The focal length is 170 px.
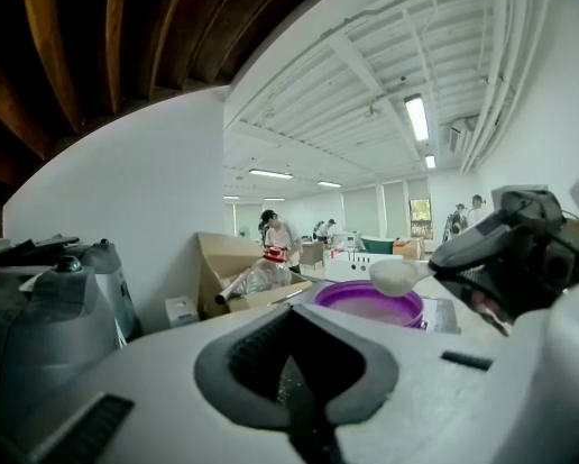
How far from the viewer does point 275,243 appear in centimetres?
225.5

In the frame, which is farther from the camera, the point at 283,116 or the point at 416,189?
the point at 416,189

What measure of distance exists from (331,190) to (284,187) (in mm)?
1599

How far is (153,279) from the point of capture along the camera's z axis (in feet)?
3.233

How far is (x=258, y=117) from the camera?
77.81 inches

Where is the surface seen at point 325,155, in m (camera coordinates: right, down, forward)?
(0.773, -1.613, 3.317)

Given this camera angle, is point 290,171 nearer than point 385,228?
Yes

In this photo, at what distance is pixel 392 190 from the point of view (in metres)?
4.672

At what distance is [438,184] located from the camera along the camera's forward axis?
3.730m

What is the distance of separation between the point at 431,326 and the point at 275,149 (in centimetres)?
326.1

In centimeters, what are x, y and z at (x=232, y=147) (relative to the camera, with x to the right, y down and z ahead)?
(-103.2, -151.3, 275.7)

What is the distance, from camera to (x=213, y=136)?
128.1cm

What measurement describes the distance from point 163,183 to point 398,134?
133.60 inches

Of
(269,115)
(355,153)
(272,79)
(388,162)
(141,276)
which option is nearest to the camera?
(141,276)

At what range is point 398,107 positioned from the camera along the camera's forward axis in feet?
5.409

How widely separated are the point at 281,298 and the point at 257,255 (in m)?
0.671

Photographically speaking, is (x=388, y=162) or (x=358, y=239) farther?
(x=358, y=239)

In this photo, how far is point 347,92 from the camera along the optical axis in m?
1.521

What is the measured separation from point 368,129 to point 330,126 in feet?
2.185

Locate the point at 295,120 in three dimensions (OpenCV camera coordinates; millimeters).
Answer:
(86, -1587, 2124)

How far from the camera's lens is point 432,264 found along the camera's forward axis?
12.4 centimetres

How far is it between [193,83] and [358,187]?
5.103 metres

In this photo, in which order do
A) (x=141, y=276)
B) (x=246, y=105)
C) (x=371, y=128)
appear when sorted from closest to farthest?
(x=141, y=276)
(x=246, y=105)
(x=371, y=128)
